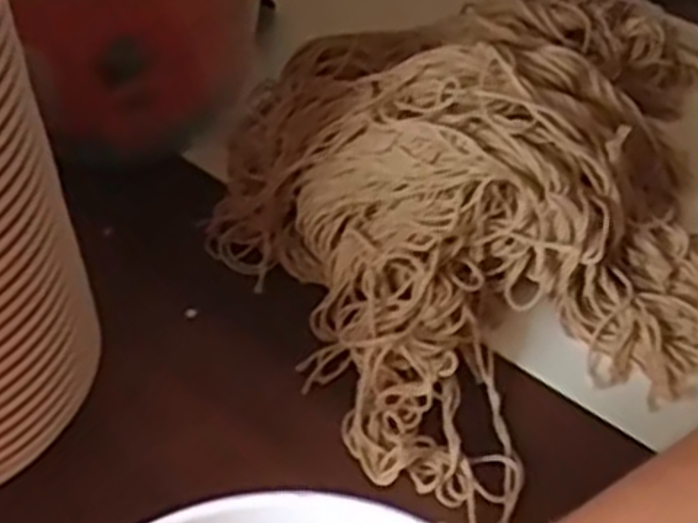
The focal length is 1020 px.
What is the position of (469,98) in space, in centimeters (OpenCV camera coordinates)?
(6.2, -8.3, 51.3)

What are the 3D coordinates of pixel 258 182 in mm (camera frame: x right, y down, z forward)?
(-49, -43, 553)

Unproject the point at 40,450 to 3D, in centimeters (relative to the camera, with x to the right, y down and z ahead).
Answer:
(-14.0, 8.6, 46.8)

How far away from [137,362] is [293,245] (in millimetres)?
103

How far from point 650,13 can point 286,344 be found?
1.102ft

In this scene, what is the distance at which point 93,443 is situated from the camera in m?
0.482

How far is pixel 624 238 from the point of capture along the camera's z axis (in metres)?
0.526

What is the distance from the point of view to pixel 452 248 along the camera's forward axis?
1.600 ft

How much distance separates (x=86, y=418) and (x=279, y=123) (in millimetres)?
186

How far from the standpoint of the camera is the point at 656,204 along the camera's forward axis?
573 mm

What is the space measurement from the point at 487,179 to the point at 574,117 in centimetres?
7.0

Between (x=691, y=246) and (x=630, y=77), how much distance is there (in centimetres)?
13.1

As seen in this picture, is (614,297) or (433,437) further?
(614,297)

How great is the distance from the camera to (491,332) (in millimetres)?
519

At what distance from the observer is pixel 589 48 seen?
2.022 feet

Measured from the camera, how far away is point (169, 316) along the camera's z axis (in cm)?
53.4

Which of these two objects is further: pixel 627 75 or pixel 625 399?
pixel 627 75

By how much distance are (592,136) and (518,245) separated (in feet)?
0.226

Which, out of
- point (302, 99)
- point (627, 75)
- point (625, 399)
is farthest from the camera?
point (627, 75)

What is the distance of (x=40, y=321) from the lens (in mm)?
464

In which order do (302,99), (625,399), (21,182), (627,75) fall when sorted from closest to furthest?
(21,182), (625,399), (302,99), (627,75)

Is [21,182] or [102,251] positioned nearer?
[21,182]

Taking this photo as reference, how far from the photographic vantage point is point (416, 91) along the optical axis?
0.525 meters
